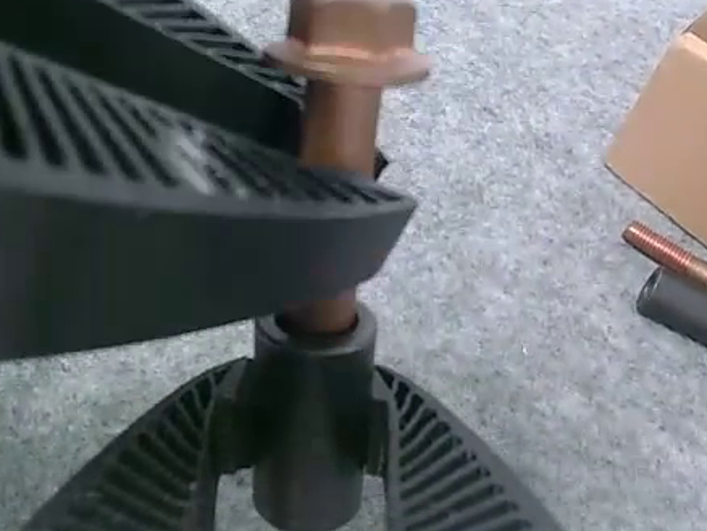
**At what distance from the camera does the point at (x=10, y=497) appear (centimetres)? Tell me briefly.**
Somewhere near 20.1 cm.

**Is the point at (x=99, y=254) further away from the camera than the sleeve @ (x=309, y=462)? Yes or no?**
No.

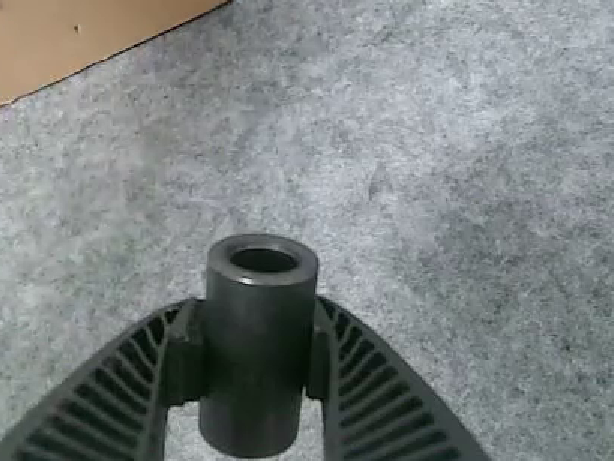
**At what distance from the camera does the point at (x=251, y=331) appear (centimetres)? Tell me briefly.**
Somewhere near 11.7 cm.

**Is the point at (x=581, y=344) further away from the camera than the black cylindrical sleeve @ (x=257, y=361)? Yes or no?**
Yes.

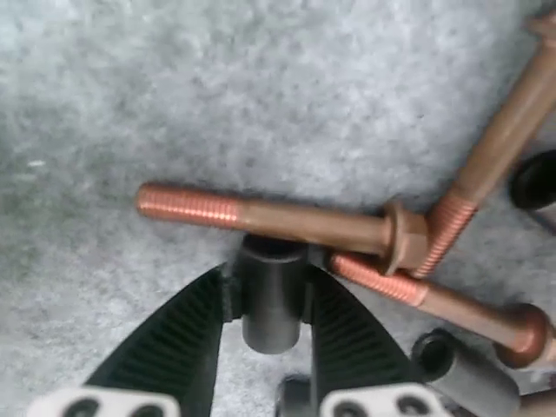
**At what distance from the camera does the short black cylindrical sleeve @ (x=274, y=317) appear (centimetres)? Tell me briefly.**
Somewhere near 11.0 cm.

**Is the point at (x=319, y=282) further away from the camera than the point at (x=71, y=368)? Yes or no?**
No.

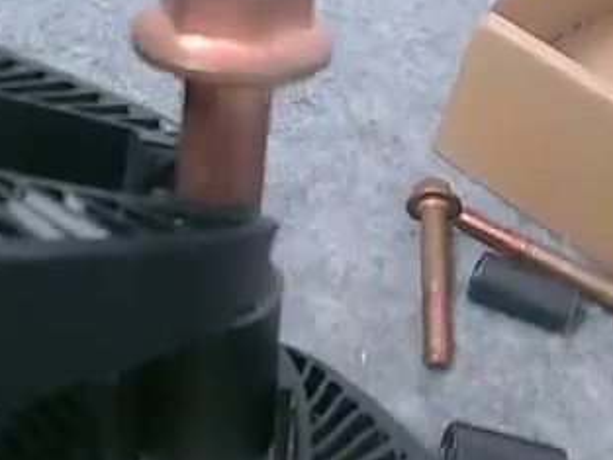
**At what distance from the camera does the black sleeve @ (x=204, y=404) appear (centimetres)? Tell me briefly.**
Somewhere near 11.5 cm.

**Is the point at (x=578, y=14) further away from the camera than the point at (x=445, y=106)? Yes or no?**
Yes.

